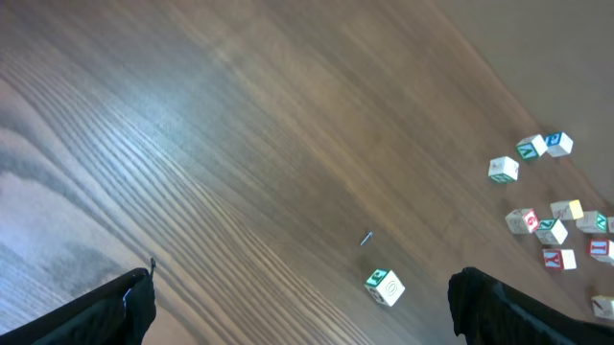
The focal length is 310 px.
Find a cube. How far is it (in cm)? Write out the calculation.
Position in the image: (385, 287)
Opposite edges: (372, 274), (398, 299)
Span in the image = sqrt((398 - 372)^2 + (299 - 274)^2) = 36 px
Physical span ≈ 4.1 cm
Distance from the camera = focal length * physical span / span in the image = 310 * 4.1 / 36 = 35.3 cm
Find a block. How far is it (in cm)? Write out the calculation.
Position in the image: (504, 166)
Opposite edges: (503, 157), (503, 182)
Span in the image = 182 - 157 = 25 px
Physical span ≈ 4.0 cm
Distance from the camera = focal length * physical span / span in the image = 310 * 4.0 / 25 = 49.6 cm
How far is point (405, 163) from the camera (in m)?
0.447
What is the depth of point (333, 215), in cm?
38.9
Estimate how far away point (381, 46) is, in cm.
47.2
